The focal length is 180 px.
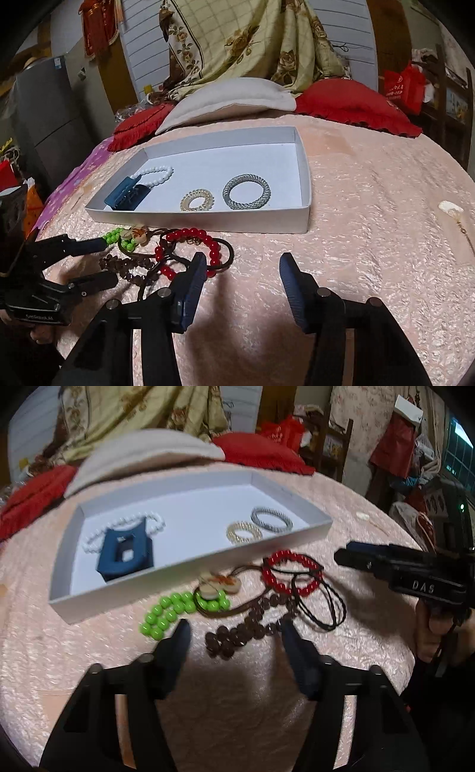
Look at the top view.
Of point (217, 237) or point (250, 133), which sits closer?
point (217, 237)

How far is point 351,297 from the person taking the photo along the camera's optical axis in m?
0.11

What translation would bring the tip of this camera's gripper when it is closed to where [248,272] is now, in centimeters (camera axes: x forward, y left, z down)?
(1.9, -0.7, 1.5)

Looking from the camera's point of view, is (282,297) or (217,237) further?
(217,237)

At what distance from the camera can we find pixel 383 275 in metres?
0.11

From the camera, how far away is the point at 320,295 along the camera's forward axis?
7.3 cm

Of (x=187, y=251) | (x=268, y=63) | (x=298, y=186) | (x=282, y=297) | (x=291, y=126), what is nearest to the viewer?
(x=282, y=297)

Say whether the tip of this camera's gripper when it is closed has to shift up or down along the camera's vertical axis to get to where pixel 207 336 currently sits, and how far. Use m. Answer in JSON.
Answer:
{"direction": "down", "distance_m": 0.057}

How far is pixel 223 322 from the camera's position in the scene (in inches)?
4.67

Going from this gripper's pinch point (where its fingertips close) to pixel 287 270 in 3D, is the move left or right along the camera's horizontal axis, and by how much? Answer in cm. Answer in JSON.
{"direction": "right", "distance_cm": 2.8}

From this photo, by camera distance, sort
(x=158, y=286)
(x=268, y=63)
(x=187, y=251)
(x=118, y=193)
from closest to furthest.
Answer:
(x=158, y=286)
(x=187, y=251)
(x=118, y=193)
(x=268, y=63)

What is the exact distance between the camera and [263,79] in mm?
481

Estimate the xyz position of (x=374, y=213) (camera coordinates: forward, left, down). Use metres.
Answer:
(0.160, -0.147, 0.003)

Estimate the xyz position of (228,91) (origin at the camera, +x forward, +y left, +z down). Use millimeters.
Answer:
(434, 30, -332)

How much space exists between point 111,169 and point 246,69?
2.505 ft

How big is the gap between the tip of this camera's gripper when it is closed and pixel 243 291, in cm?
2.9

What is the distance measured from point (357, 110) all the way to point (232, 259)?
1.518 ft

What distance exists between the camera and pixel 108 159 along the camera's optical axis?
0.53 m

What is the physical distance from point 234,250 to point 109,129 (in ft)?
6.24

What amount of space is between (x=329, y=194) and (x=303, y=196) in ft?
0.11

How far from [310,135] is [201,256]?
302mm

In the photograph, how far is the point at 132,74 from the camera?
3.115 ft

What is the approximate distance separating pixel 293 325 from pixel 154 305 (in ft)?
0.31

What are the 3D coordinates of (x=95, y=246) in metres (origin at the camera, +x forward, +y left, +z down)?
(0.172, 0.178, 0.044)

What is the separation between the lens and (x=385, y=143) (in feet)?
0.89

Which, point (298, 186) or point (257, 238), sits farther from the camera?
point (298, 186)

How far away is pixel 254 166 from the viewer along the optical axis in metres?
0.27
